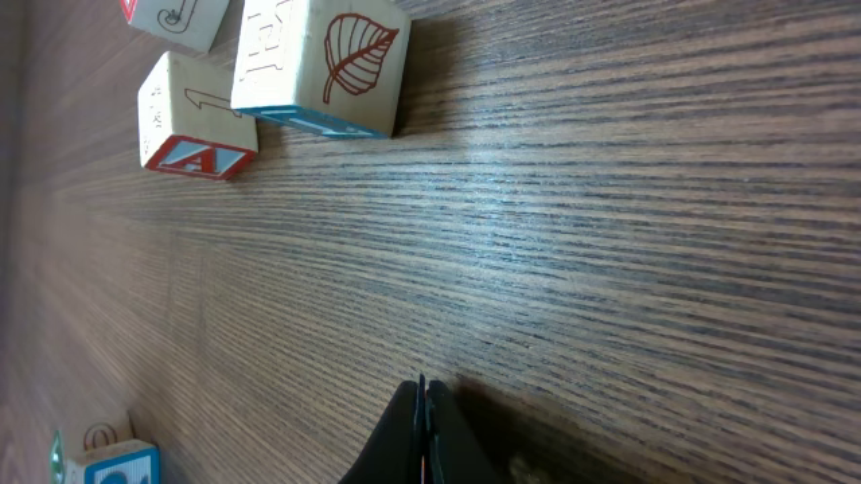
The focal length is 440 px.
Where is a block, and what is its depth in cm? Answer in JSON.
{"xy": [320, 55], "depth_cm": 9.2}
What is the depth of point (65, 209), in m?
0.357
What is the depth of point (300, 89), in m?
0.091
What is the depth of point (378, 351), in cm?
11.1
